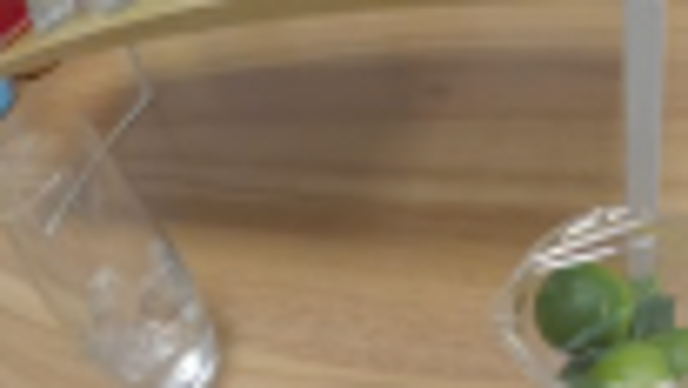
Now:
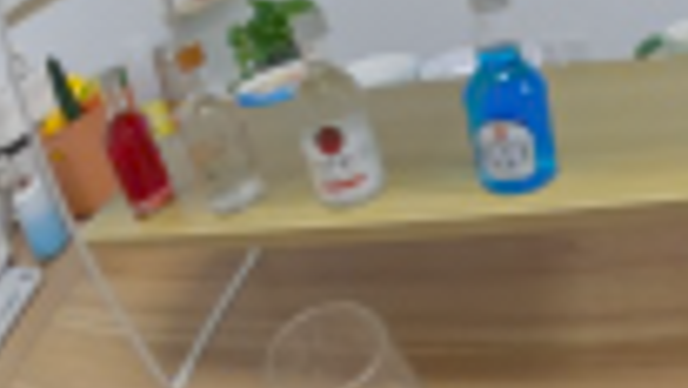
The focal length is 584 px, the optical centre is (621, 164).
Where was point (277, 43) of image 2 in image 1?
out of view
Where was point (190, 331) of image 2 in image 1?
[71, 175]
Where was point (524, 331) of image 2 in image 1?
[351, 181]
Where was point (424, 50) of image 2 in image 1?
out of view
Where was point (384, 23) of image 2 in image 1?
out of view
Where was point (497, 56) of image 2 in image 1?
out of view
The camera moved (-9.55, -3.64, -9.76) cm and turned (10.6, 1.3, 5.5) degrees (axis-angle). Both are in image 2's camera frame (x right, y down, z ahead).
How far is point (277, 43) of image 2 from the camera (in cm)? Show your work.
In image 1: out of view, so can't triangulate
Depth: about 129.2 cm
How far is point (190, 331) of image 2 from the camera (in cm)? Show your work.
In image 1: (71, 175)
Lens distortion: too large to triangulate
Depth: about 41.0 cm
